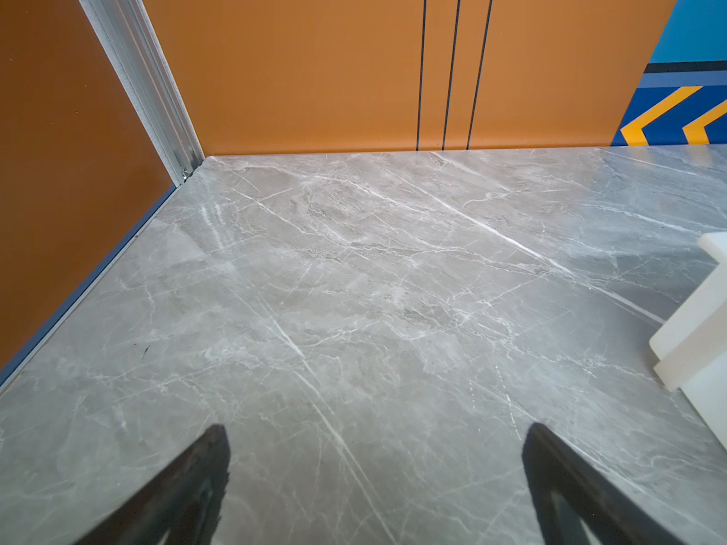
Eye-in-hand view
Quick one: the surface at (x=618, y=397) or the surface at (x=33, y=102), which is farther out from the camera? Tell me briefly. The more distant is the surface at (x=33, y=102).
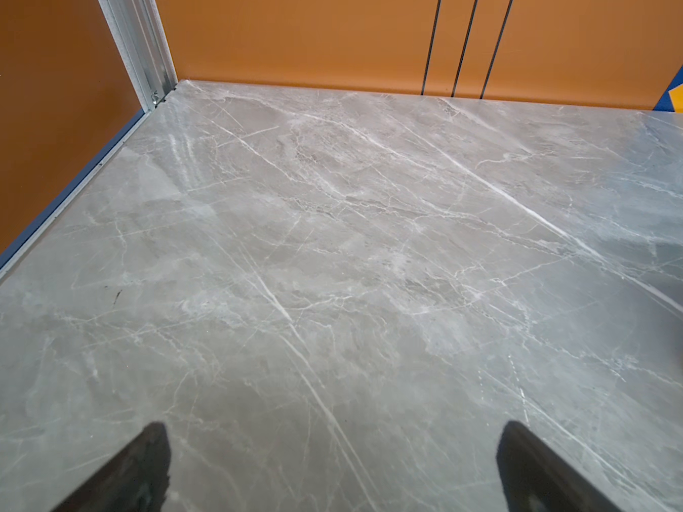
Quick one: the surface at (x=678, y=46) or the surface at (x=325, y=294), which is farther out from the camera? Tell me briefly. The more distant is the surface at (x=678, y=46).
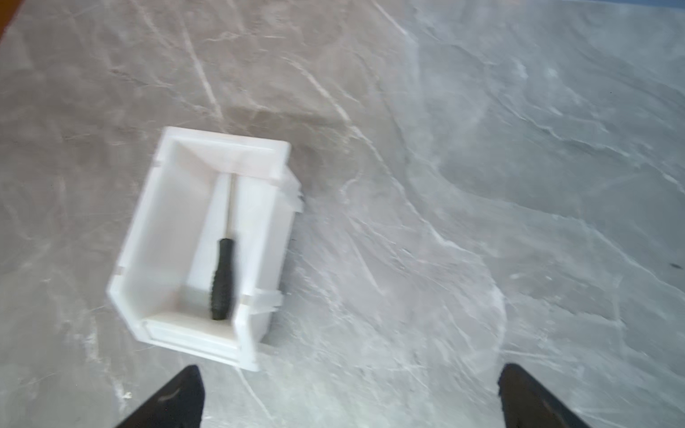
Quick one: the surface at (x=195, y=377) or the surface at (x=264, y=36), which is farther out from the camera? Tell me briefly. The more distant is the surface at (x=264, y=36).
